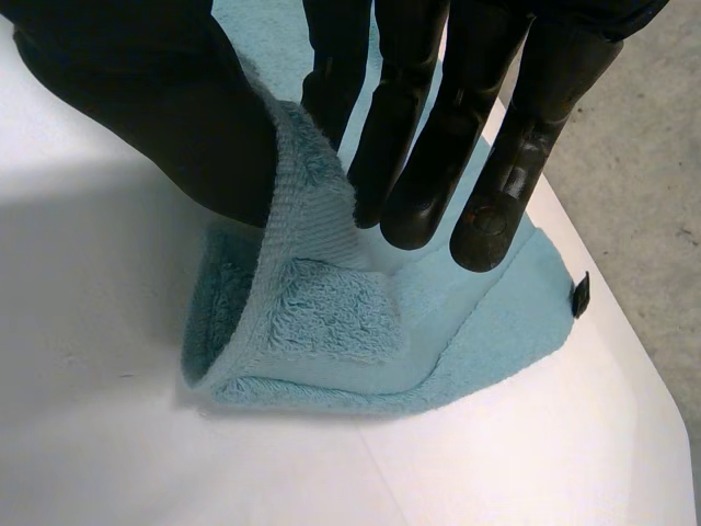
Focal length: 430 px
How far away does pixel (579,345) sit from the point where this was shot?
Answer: 38.8 cm.
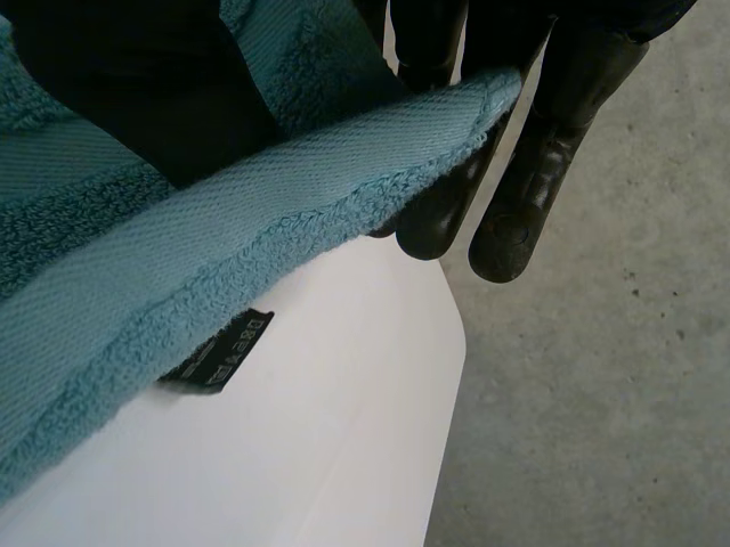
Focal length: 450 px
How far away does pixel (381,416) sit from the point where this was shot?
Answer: 32.3 cm.
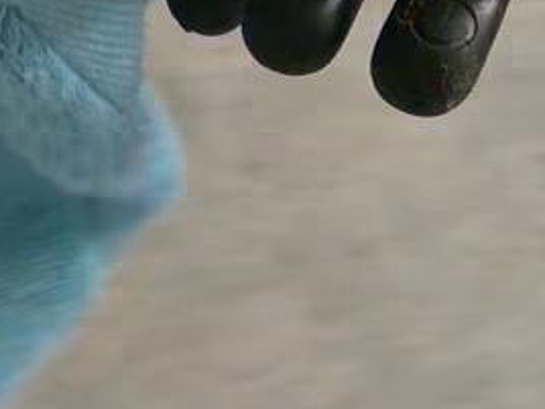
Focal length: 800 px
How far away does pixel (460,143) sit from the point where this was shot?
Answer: 59.7 cm.
